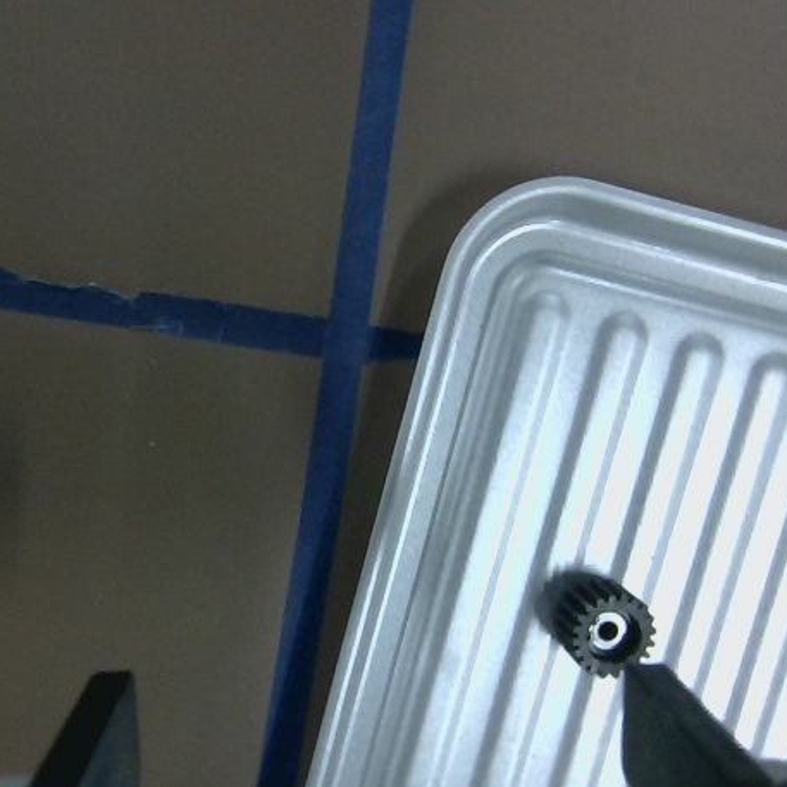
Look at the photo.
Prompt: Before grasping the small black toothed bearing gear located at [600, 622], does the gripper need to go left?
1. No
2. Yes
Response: 1

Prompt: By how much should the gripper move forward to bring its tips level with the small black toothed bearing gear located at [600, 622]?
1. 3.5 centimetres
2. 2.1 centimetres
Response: 1

